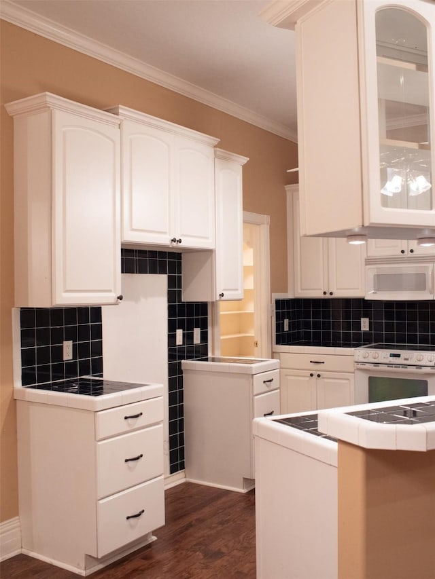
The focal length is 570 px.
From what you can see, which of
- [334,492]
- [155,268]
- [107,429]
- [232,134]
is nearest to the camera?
[334,492]

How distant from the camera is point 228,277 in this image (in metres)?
4.38

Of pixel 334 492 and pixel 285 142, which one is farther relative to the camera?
pixel 285 142

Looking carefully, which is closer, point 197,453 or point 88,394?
point 88,394

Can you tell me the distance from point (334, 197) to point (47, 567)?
239 centimetres

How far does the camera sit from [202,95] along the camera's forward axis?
4.54m

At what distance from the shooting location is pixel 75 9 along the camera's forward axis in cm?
322

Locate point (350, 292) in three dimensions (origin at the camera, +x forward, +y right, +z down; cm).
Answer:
(530, 123, 3)

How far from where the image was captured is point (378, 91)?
1.87 metres

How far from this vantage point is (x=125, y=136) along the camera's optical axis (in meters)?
3.47

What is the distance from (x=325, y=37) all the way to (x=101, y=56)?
2.16m

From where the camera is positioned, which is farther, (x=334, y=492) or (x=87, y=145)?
(x=87, y=145)

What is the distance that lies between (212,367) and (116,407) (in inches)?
51.2

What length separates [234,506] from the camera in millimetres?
3746

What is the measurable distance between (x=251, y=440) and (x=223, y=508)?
494 millimetres

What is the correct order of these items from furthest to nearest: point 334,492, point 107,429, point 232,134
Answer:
point 232,134, point 107,429, point 334,492

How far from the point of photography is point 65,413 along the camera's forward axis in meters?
2.99

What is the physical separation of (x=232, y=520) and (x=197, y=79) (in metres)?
3.10

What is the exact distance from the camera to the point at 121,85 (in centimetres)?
387

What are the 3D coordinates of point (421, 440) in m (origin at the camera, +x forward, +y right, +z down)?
(1.61, 0.57, 0.42)

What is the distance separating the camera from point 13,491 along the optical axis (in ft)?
10.4

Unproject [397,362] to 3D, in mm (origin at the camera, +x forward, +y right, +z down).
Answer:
(4664, 1465, 596)

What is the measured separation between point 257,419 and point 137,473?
1.13 m
